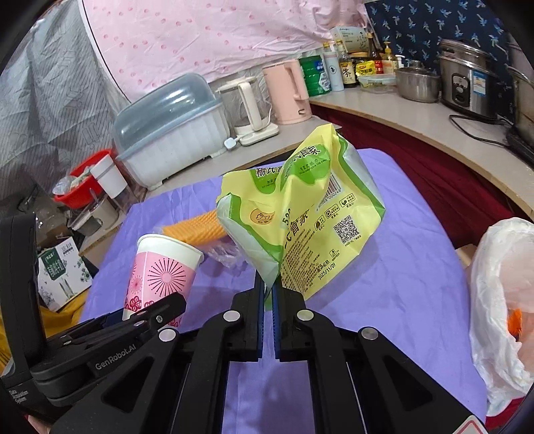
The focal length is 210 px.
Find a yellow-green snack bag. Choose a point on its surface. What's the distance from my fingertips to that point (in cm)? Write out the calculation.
Where the fingertips would meet: pixel (270, 281), depth ≈ 12.9 cm
Yellow-green snack bag: pixel (299, 219), depth ≈ 12.4 cm
Ahead = object depth − fingertip depth = 12.4 − 12.9 = -0.5 cm
Right of the fingertips ≈ 1.8 cm
Down from the fingertips ≈ -4.0 cm
Total distance = √(ahead² + right² + down²) = √((-0.5)² + 1.8² + (-4.0)²) = 4.4 cm
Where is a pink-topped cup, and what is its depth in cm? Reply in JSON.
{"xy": [166, 264], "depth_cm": 15.9}
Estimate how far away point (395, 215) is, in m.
0.262
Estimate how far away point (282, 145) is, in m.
0.582
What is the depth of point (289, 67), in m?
0.543
